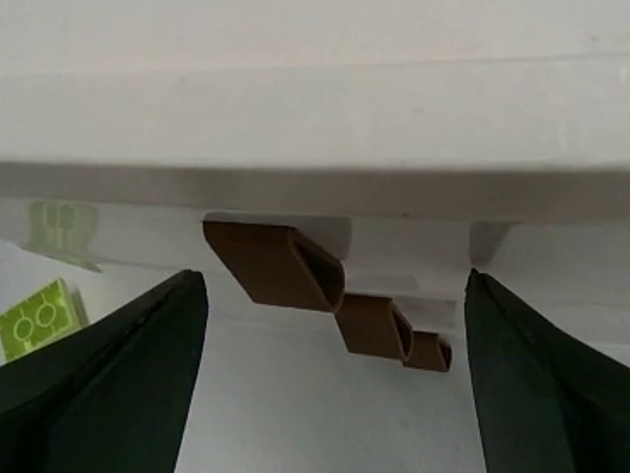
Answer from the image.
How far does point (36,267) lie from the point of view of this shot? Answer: About 43.0 cm from the camera.
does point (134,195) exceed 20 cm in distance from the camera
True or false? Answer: false
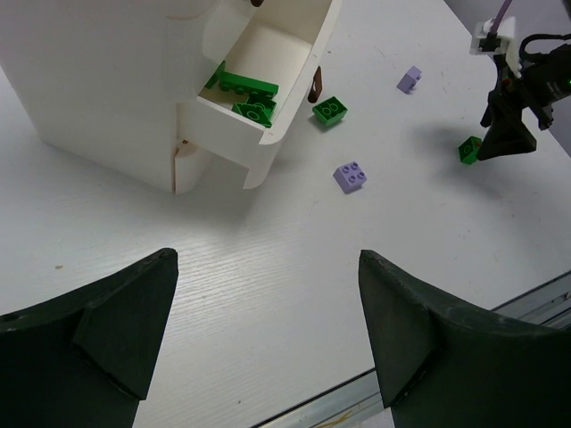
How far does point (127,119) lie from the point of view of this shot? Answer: About 32.0 cm from the camera.
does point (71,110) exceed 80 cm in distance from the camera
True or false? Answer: false
